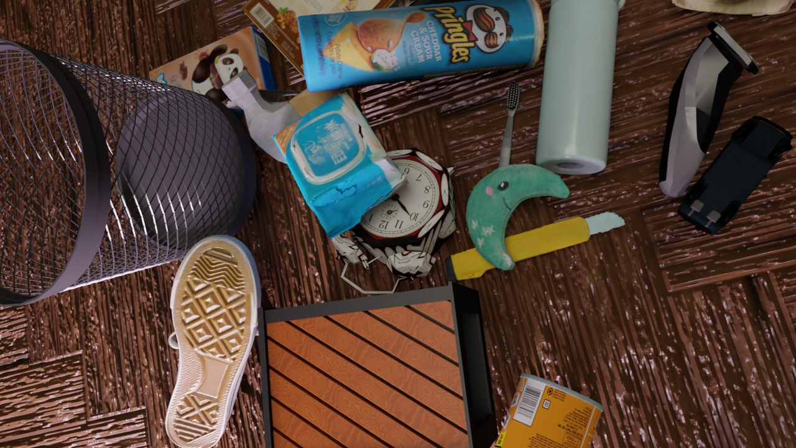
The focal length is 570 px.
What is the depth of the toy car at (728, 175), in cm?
51.2
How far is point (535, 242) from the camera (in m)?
0.553
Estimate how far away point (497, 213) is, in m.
0.535
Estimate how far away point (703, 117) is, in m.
0.493
